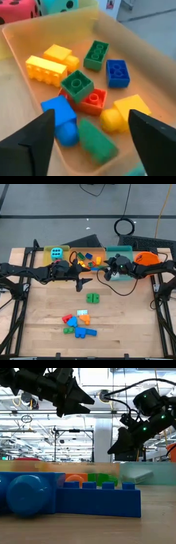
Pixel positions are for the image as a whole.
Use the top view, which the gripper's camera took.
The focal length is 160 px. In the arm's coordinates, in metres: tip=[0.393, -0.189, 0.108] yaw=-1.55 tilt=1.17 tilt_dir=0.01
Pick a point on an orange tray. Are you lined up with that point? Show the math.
Orange tray: pixel (156, 63)
Going straight down, the gripper lands at: (85, 169)
Error right in the image ≈ 0.107 m
Error up in the image ≈ 0.133 m
Image right, in the arm's axes = (cos(yaw), sin(yaw)) = (cos(-1.55), sin(-1.55)) = (0.021, -1.000)
Image up, in the arm's axes = (-sin(yaw), cos(yaw)) = (1.000, 0.021)
Move = error right · image right + error up · image up = 0.107 · (0.021, -1.000) + 0.133 · (1.000, 0.021) = (0.135, -0.104) m
Target = tip + move = (0.393, -0.189) + (0.135, -0.104) = (0.528, -0.293) m
Distance to move = √(0.135² + (-0.104)²) = 0.170 m
Lined up (within 0.02 m)? 0.170 ≥ 0.02, so no
